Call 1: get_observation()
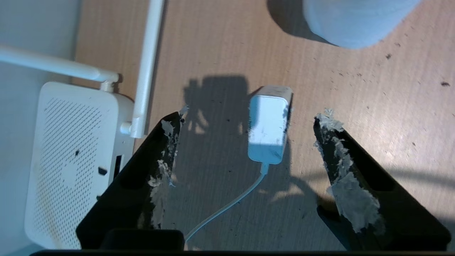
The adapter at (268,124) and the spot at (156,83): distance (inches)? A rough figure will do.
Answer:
7 in
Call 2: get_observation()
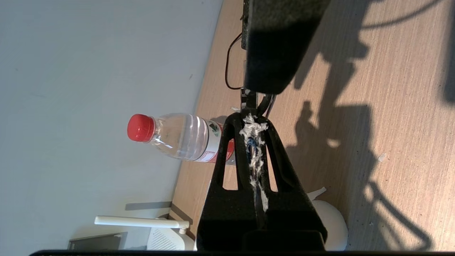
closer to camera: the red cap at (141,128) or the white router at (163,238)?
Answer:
the red cap
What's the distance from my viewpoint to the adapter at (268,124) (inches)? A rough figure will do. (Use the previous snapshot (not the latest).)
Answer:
6 in
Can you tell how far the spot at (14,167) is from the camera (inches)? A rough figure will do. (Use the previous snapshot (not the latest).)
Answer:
10 in
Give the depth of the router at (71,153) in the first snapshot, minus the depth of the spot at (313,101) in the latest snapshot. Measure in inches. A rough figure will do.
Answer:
-4 in
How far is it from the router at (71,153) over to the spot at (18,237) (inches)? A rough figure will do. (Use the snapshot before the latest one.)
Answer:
6 in
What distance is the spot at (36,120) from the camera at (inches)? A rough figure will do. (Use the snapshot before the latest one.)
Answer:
11 in
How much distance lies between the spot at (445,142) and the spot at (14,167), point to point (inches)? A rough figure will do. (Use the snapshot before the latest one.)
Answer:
17 in
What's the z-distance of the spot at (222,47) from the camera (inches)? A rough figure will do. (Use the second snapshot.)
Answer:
20 in
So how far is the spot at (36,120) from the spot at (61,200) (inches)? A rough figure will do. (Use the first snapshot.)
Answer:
4 in
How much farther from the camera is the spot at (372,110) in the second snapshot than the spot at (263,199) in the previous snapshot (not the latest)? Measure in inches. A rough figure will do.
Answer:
2 in
